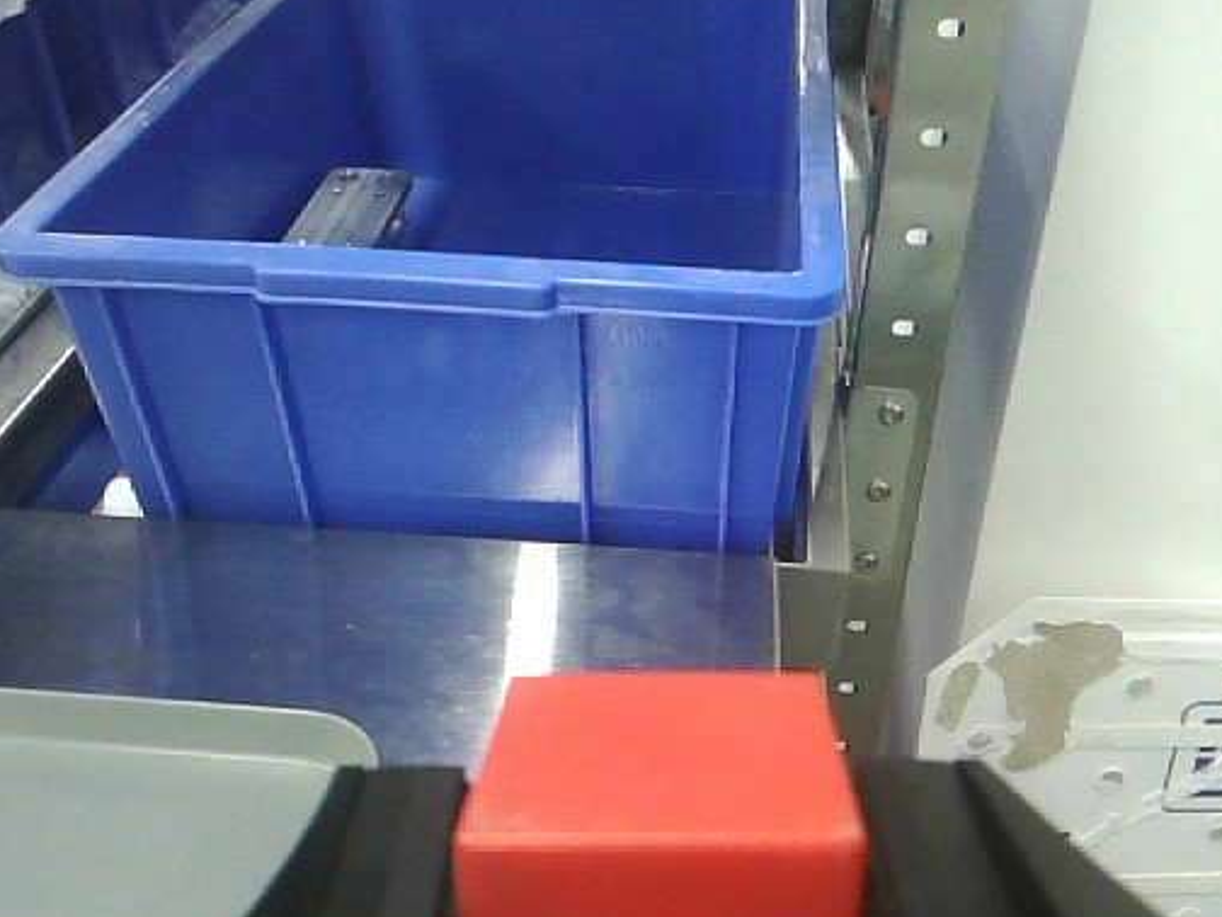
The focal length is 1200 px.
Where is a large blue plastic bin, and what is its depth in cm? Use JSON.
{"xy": [573, 360], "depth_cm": 51.8}
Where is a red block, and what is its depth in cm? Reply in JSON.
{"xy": [665, 845], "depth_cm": 9.8}
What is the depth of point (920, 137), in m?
0.611
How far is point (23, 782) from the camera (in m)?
0.423
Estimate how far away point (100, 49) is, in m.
0.962
